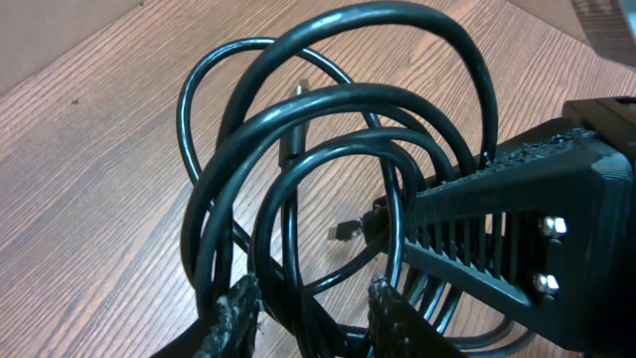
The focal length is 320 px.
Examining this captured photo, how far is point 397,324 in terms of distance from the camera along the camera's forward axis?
67 mm

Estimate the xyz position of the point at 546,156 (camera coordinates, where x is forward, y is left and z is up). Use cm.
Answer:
(9.4, -6.7, 0.7)

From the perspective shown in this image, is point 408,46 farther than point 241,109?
Yes

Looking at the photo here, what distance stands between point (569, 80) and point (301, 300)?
2.076 feet

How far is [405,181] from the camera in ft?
0.374

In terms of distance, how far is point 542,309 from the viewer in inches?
3.94

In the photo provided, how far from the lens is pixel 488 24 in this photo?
55.7cm

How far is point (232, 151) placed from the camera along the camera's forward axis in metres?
0.087

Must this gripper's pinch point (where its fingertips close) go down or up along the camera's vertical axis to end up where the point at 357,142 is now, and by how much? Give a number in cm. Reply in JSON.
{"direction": "up", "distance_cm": 4.5}

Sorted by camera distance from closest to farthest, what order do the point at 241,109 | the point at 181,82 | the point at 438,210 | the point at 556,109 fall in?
the point at 241,109 < the point at 438,210 < the point at 181,82 < the point at 556,109

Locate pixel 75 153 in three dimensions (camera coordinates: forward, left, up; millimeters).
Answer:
(380, 290, 31)

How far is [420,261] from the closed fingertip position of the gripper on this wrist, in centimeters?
4.9

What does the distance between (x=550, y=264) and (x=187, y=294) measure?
0.334 m

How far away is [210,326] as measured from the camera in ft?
0.207

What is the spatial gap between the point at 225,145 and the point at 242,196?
30.7 cm

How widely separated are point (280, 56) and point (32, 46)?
47.9cm

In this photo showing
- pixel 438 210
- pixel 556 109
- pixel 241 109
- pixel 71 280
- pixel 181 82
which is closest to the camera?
pixel 241 109

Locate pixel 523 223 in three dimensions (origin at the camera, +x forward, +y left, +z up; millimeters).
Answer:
(100, -64, -14)

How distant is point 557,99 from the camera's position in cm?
51.0

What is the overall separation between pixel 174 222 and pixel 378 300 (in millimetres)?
334

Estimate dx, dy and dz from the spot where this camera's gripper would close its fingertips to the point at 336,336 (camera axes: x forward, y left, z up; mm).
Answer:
(17, -7, -21)

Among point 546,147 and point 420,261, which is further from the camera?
point 420,261

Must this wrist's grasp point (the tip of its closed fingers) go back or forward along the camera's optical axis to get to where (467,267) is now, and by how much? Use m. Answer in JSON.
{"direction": "forward", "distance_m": 0.020}

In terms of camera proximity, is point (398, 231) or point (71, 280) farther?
point (71, 280)

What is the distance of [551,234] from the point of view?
0.091 metres

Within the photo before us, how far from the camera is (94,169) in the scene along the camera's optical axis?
0.376m

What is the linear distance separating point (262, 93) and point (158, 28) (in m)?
0.188
